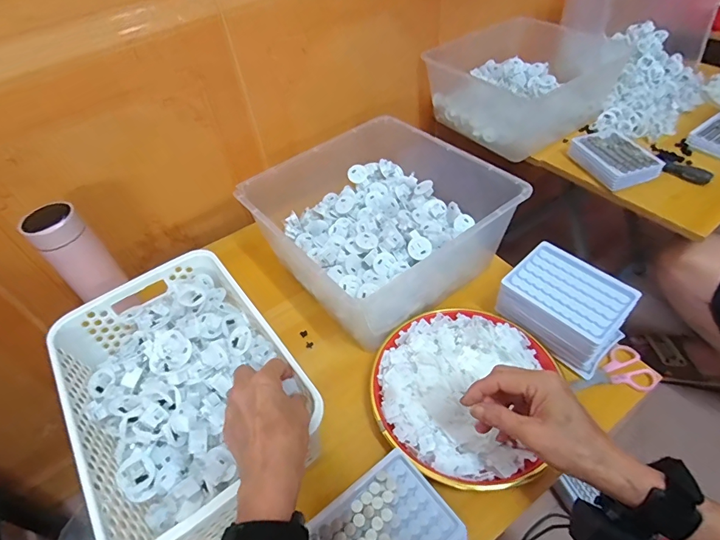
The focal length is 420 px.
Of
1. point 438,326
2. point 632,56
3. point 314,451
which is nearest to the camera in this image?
point 314,451

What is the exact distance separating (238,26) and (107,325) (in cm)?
45.7

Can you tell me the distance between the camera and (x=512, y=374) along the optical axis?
0.357 metres

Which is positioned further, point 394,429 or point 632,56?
point 632,56

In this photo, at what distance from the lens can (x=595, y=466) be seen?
0.313m

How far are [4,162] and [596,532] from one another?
76.3cm

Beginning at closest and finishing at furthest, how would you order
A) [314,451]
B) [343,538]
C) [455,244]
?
[343,538] → [314,451] → [455,244]

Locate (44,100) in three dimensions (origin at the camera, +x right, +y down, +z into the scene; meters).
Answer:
(-0.398, -0.213, 0.524)

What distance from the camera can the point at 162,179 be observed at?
2.209 ft

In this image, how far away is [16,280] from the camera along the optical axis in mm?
617

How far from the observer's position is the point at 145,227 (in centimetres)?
69.8

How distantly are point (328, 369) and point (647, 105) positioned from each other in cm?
83.9

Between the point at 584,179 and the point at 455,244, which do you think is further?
the point at 584,179

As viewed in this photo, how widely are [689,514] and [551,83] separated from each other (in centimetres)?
79.3

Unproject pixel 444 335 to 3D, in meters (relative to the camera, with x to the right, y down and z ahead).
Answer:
(0.107, 0.083, 0.526)

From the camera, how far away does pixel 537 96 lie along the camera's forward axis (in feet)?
2.781

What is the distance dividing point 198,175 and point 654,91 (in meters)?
0.927

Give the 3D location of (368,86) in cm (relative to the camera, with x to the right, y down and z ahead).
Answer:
(1.6, -36.2, 82.0)

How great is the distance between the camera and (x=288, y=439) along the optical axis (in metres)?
0.325

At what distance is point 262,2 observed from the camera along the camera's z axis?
2.003ft

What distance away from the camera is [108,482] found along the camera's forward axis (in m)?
0.389

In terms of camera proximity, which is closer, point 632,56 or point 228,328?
point 228,328

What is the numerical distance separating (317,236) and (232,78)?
28.0cm
